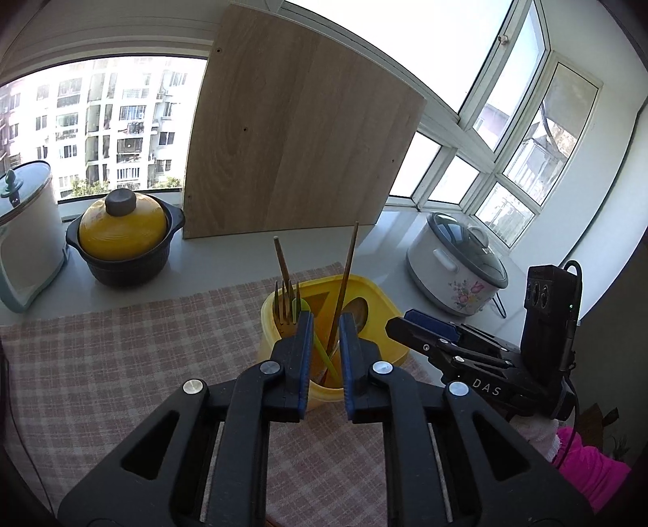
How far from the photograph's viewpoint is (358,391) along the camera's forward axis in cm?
6.9

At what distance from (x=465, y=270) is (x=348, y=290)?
0.322 meters

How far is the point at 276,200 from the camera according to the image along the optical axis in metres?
0.490

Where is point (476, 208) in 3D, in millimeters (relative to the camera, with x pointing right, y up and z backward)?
(1065, 337, -1490)

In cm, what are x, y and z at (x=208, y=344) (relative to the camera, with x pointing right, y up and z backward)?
(-15.4, -11.6, -29.1)

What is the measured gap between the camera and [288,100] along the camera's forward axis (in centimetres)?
36.6

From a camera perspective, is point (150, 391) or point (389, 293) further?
point (389, 293)

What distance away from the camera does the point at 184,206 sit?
37.3 cm

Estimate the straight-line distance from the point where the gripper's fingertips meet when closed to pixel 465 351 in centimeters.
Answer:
10.7

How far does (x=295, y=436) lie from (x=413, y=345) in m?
0.196

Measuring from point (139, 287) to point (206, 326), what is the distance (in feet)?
0.416

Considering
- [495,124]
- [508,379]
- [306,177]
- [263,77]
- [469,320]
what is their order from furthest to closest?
[495,124] > [469,320] > [306,177] > [263,77] > [508,379]

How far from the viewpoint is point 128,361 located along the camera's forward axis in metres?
0.217

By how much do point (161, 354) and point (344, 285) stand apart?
9.75 inches

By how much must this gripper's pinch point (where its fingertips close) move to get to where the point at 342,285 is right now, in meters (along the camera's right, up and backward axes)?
(0.020, 0.003, -0.144)

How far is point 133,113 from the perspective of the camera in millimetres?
297

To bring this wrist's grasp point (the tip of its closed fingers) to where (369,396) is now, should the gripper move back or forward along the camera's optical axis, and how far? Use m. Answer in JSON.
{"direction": "back", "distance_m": 0.063}

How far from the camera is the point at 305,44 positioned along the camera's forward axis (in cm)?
30.6

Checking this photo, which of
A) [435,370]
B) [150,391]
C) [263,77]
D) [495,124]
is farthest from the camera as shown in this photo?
[495,124]

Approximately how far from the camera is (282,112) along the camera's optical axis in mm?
376

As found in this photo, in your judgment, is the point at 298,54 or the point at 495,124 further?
the point at 495,124

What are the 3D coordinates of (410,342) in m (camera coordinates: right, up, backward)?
(0.066, -0.066, -0.176)

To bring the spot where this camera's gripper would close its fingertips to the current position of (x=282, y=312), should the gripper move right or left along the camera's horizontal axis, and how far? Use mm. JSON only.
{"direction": "left", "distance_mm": 38}

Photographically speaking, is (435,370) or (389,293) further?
(389,293)

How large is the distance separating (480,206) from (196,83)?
1753 millimetres

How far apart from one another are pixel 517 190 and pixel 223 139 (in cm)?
173.3

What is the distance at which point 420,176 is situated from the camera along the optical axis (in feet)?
3.294
